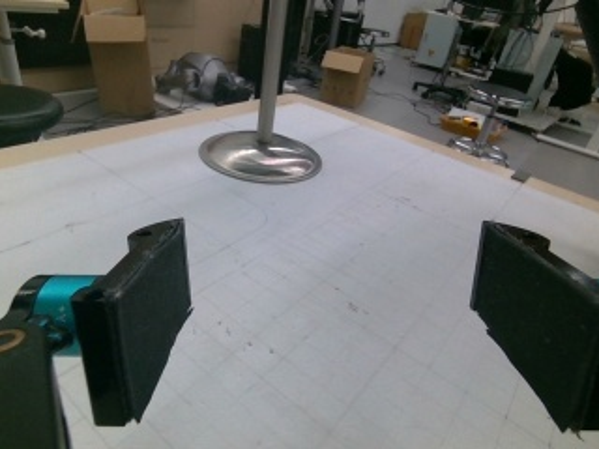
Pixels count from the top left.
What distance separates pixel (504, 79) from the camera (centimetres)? 285.4 centimetres
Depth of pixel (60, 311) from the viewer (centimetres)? 6.5 centimetres
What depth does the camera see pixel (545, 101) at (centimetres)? 326.9 centimetres
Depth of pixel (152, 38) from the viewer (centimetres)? 257.2 centimetres
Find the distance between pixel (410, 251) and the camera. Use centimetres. 36.6 centimetres
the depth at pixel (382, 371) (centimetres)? 24.9 centimetres
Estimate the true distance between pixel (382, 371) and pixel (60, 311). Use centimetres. 21.8 centimetres
